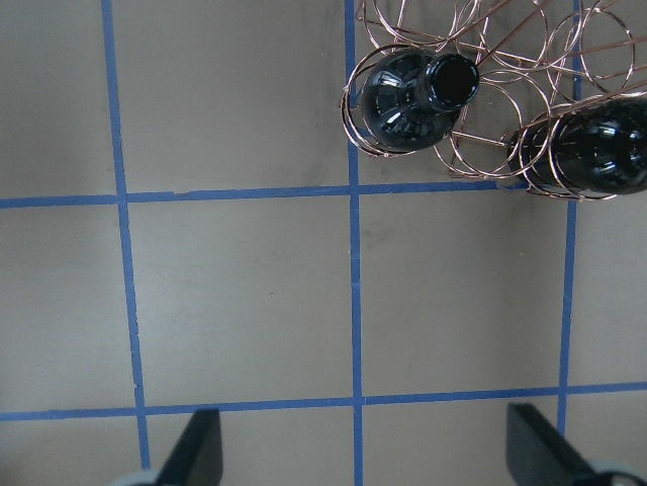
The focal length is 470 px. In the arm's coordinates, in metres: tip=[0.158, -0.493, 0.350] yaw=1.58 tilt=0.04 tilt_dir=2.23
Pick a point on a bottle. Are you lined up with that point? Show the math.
Bottle: at (598, 144)
Where the gripper would land: (326, 269)
Offset right in the image ≈ 0.204 m
Offset up in the image ≈ 0.110 m
Image right, in the arm's axes = (cos(yaw), sin(yaw)) = (cos(1.58), sin(1.58)) = (-0.009, 1.000)
Image up, in the arm's axes = (-sin(yaw), cos(yaw)) = (-1.000, -0.009)
Move = offset right × image right + offset up × image up = 0.204 × (-0.009, 1.000) + 0.110 × (-1.000, -0.009) = (-0.112, 0.203) m
Target = tip + move = (0.158, -0.493) + (-0.112, 0.203) = (0.046, -0.290) m
Length of the move = √((-0.112)² + 0.203²) = 0.232 m
Lined up (within 0.02 m)? 0.232 ≥ 0.02, so no
